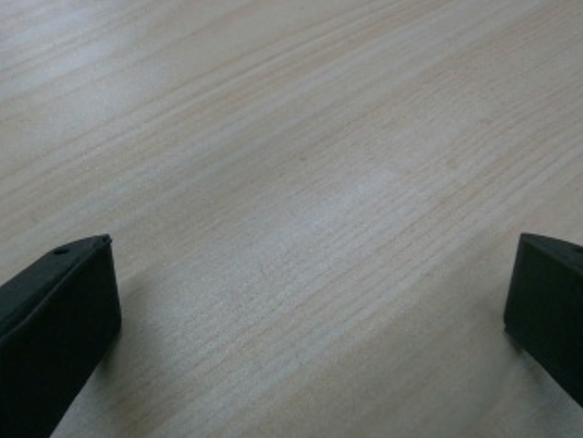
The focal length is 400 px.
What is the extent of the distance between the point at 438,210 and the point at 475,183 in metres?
0.02

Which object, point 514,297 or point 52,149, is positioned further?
point 52,149

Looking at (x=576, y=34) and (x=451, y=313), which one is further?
(x=576, y=34)

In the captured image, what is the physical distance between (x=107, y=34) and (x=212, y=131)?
2.34 inches

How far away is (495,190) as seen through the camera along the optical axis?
0.12 meters

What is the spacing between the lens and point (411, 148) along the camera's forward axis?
12.8cm

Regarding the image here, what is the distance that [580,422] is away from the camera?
87mm

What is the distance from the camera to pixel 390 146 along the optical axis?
0.13 metres

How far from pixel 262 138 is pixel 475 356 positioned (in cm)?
8.5

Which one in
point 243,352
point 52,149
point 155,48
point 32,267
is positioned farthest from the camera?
point 155,48

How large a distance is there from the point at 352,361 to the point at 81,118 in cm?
10.9

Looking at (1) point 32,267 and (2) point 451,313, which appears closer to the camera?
(1) point 32,267

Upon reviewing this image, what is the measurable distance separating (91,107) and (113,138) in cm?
1.5

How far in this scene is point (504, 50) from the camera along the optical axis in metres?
0.15

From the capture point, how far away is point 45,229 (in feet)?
0.36

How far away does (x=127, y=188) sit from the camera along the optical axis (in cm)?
11.6

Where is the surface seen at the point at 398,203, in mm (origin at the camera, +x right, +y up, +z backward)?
(31, 5, -119)

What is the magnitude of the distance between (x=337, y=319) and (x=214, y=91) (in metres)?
0.08

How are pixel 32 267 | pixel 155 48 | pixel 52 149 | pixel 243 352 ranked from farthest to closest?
pixel 155 48, pixel 52 149, pixel 243 352, pixel 32 267

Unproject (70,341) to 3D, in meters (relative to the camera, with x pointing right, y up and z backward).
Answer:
(-0.037, -0.021, -0.066)

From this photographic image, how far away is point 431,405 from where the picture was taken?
9.6cm

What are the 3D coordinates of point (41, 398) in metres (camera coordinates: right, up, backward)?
(-0.038, -0.027, -0.059)

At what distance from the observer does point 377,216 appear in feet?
0.38
